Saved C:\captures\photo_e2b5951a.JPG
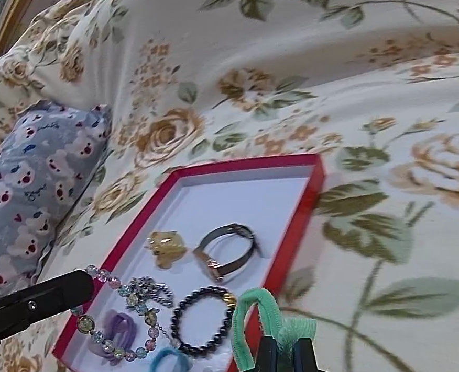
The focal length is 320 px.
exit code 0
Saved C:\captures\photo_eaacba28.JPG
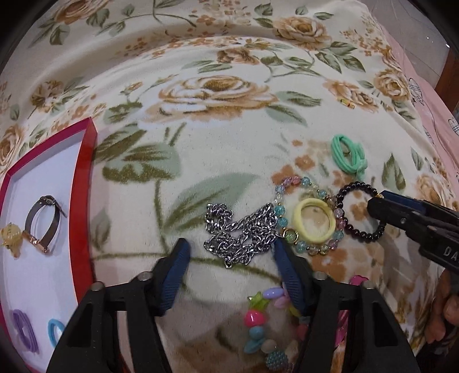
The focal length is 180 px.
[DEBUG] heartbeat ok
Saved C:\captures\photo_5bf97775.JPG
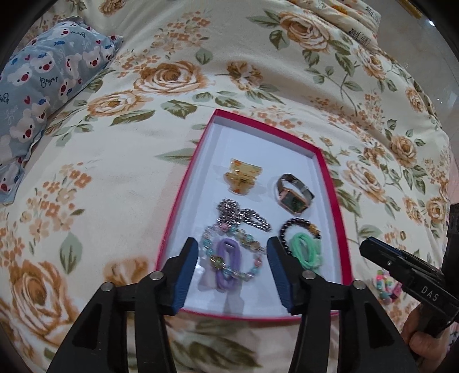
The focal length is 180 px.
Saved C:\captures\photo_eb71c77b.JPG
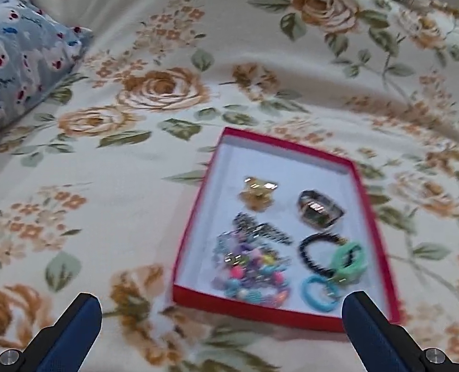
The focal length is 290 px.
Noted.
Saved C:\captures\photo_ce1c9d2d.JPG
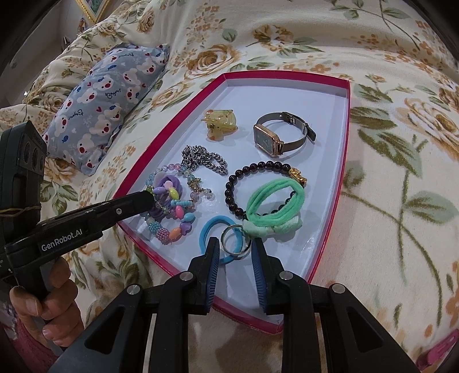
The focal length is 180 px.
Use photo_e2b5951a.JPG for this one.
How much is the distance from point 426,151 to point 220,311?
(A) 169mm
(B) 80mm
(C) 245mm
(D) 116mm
C
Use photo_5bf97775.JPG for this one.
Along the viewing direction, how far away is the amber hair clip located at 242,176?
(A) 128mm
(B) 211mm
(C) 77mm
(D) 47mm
B
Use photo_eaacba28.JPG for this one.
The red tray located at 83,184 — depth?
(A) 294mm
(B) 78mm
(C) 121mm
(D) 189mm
C
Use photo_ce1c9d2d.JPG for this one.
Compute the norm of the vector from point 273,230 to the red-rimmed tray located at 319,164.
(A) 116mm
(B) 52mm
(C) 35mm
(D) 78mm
D
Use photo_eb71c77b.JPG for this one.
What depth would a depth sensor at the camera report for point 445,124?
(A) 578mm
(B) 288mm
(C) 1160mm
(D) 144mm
A
